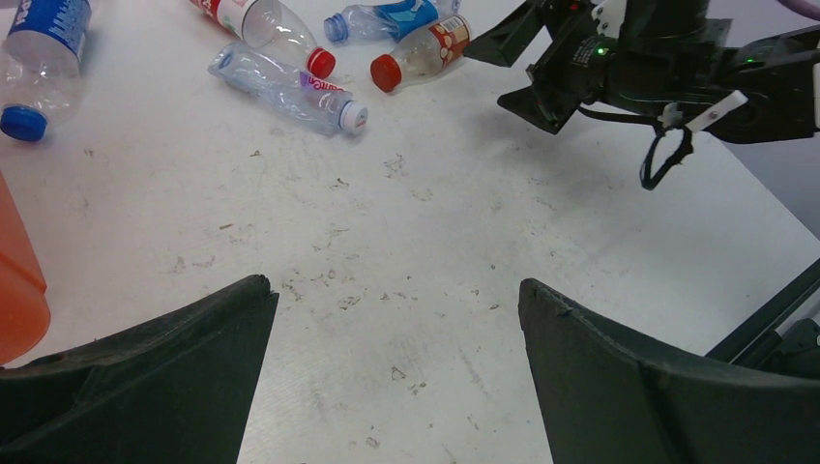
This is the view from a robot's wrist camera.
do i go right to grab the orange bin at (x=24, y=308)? No
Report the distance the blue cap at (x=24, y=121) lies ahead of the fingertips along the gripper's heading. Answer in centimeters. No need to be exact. 23 centimeters
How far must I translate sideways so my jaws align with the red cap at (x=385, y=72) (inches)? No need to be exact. 1 inch to the left
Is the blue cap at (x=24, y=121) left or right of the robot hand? Left
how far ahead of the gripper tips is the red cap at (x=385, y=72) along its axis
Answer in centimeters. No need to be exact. 40 centimeters
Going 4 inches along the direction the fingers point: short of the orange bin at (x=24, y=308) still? No
